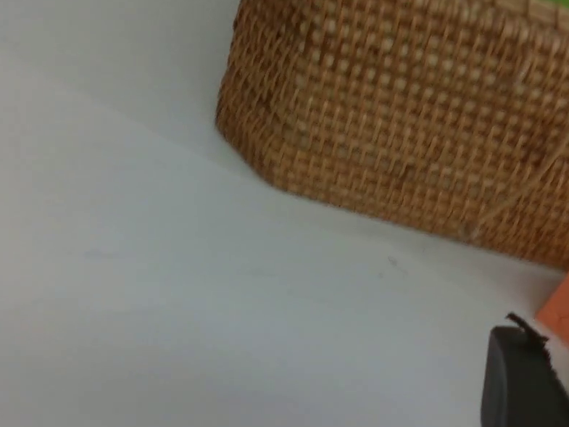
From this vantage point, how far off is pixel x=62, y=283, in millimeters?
272 millimeters

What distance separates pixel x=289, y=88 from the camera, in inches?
11.9 inches

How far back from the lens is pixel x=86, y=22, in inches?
17.0 inches

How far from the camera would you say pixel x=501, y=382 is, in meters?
0.096 meters

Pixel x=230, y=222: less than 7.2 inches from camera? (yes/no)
No

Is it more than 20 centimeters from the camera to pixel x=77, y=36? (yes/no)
Yes

